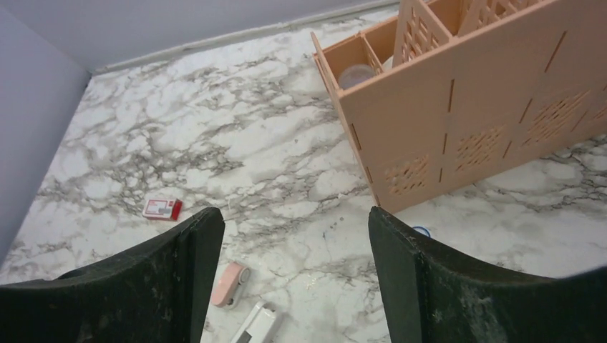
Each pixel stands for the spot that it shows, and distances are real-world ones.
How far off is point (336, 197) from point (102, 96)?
71.1 cm

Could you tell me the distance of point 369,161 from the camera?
11.43 inches

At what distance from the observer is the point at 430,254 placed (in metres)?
0.086

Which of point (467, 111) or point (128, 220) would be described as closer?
point (467, 111)

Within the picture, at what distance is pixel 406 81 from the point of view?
0.212 m

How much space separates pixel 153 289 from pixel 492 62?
0.814 ft

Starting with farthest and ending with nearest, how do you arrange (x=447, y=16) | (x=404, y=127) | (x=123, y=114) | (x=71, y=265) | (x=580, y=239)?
1. (x=123, y=114)
2. (x=71, y=265)
3. (x=447, y=16)
4. (x=580, y=239)
5. (x=404, y=127)

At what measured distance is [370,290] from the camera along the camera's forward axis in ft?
1.333

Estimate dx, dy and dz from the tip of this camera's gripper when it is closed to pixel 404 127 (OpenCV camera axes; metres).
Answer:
(0.089, -0.057, 0.111)

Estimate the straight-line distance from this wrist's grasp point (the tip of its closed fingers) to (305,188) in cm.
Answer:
35.2

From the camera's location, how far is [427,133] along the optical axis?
0.280m

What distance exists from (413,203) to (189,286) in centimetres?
37.1

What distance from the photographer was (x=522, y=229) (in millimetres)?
381

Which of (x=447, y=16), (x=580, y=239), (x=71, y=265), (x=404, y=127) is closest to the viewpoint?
(x=404, y=127)

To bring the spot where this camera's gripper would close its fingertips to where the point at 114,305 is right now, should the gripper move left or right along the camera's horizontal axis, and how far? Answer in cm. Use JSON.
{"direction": "left", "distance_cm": 3.6}

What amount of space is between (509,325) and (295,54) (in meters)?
0.650

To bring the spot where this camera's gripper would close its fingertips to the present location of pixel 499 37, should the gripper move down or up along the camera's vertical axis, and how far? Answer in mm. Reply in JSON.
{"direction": "up", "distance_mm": 108}

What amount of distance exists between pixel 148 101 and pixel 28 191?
367mm

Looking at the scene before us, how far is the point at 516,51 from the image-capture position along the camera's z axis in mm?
218

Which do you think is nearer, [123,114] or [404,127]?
[404,127]

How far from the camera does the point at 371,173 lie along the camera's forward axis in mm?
313

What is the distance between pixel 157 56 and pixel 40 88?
1.032ft

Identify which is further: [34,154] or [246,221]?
[34,154]

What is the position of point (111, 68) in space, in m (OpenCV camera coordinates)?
(-0.539, -0.290, 0.854)

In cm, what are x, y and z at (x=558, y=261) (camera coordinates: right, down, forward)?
(29.3, 10.2, 35.6)

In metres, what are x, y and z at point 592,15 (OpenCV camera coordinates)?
(0.196, -0.108, 0.210)

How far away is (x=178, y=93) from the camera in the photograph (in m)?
0.710
